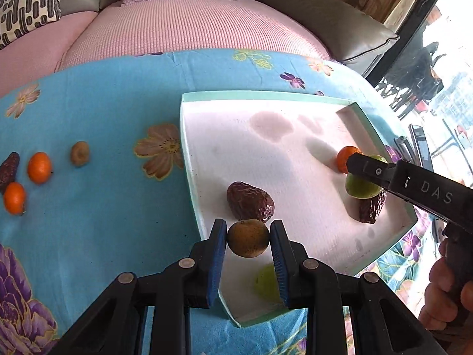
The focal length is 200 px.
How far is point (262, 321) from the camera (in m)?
0.12
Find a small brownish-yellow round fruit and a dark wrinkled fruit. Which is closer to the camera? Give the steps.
Small brownish-yellow round fruit: at (248, 237), depth: about 11.5 cm
Dark wrinkled fruit: at (248, 201), depth: about 16.9 cm
Depths: 11.5 < 16.9
Closer: small brownish-yellow round fruit
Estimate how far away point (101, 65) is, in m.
0.24
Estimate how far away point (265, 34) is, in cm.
42.7
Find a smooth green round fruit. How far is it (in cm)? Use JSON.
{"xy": [265, 285], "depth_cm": 13.7}
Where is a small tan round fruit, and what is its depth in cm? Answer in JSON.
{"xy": [79, 156], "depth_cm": 15.9}
